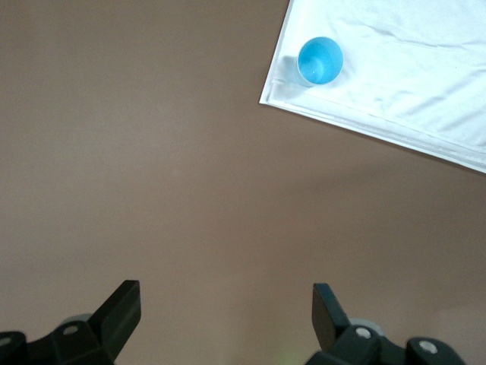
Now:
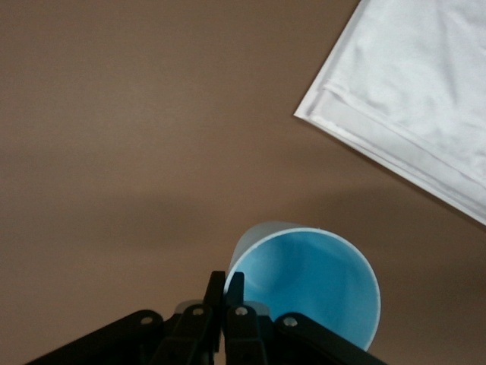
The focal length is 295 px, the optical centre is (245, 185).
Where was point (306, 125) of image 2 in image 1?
[267, 107]
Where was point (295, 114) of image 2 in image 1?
[260, 102]
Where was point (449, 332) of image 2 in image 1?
[390, 218]
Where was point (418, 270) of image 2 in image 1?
[360, 181]
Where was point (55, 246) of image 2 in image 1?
[132, 216]
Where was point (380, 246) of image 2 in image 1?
[332, 171]
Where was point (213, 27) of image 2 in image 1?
[199, 62]
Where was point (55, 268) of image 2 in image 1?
[134, 231]
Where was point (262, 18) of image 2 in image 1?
[227, 50]
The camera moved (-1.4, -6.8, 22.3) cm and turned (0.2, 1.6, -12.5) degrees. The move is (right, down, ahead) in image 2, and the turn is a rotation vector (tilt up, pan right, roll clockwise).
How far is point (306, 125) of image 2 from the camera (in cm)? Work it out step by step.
In image 1: (267, 107)
Lens distortion: small
Corrected for the turn = (267, 107) rotated by (-0.2, -1.6, 12.5) degrees = (275, 114)
Parallax in x = 275 - 306 = -31 px
Pixels from centre = 275 - 245 = 30 px
Depth = (focal length * move right - pixels from centre * move ahead) / parallax = (295 * (-1.4) - 30 * 22.3) / (-31) = (-413 - 669) / (-31) = -1082 / (-31) = 34.9 cm
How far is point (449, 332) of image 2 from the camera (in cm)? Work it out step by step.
In image 1: (390, 218)
Lens distortion: small
Corrected for the turn = (390, 218) rotated by (-0.2, -1.6, 12.5) degrees = (370, 248)
Parallax in y = 248 - 332 = -84 px
Pixels from centre = 248 - 185 = 63 px
Depth = (focal length * move down - pixels from centre * move ahead) / parallax = (295 * (-6.8) - 63 * 22.3) / (-84) = (-2006 - 1404.9) / (-84) = -3410.9 / (-84) = 40.6 cm
